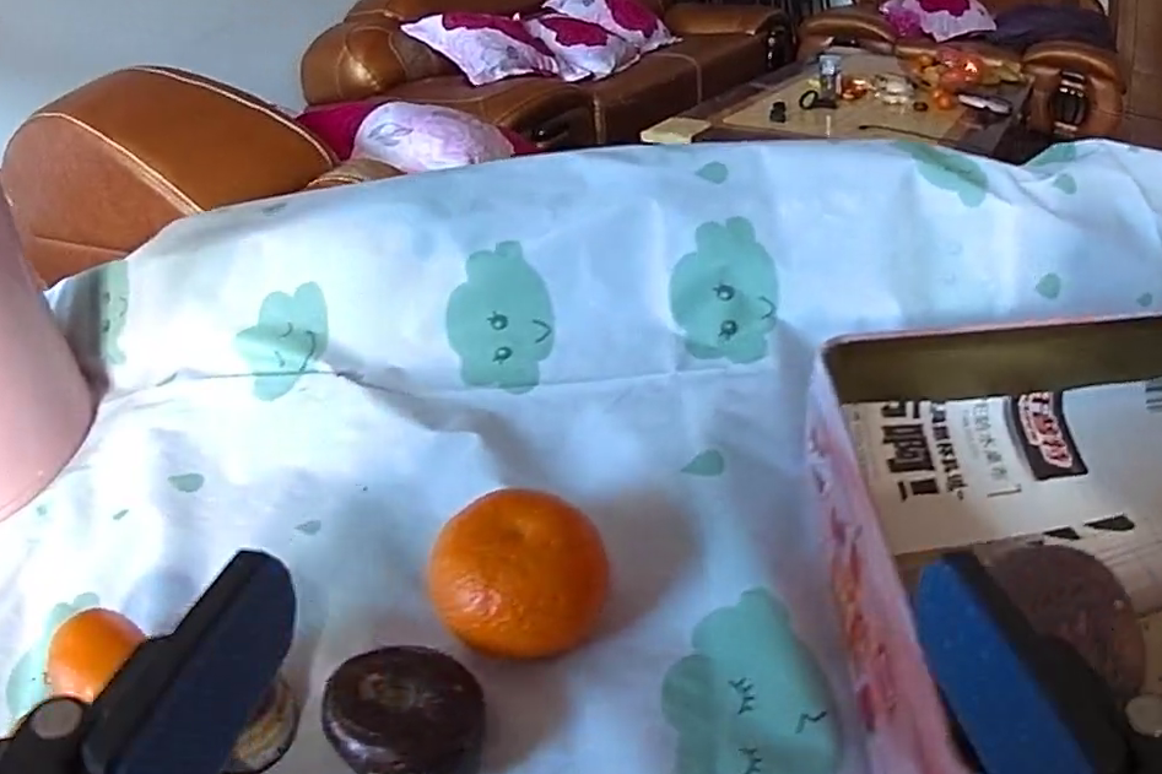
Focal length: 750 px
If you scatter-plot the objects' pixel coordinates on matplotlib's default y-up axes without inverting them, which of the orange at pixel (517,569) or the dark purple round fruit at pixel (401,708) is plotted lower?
the orange

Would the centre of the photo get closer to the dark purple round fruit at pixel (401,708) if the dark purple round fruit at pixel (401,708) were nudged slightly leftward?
no

